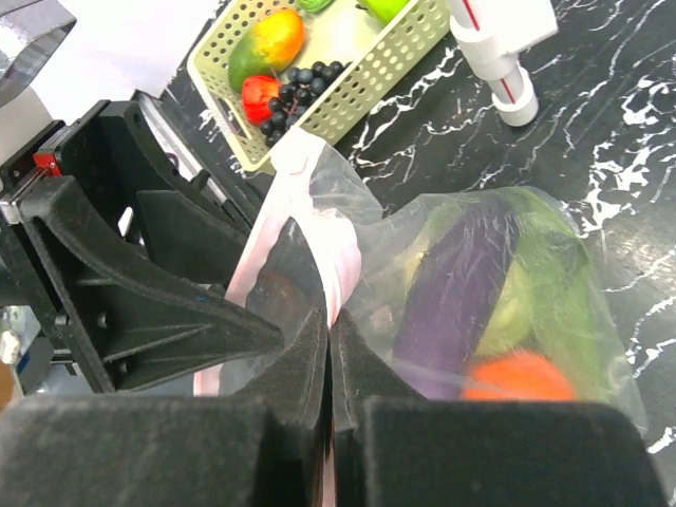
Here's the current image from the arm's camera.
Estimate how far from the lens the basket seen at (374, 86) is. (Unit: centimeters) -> 49.4
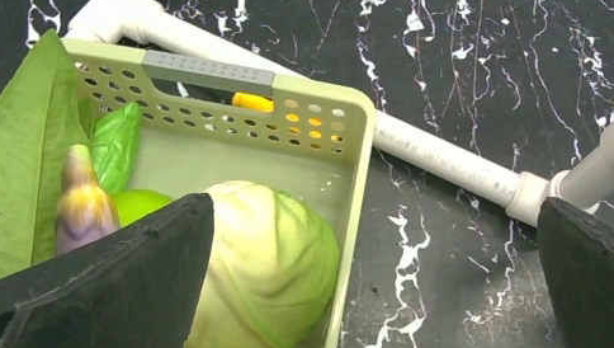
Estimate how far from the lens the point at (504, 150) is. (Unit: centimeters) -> 39.9
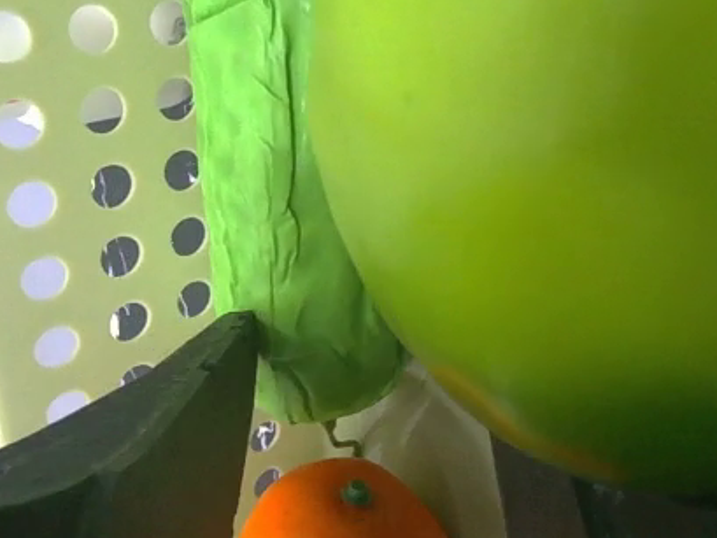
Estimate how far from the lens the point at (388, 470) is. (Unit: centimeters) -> 17.7
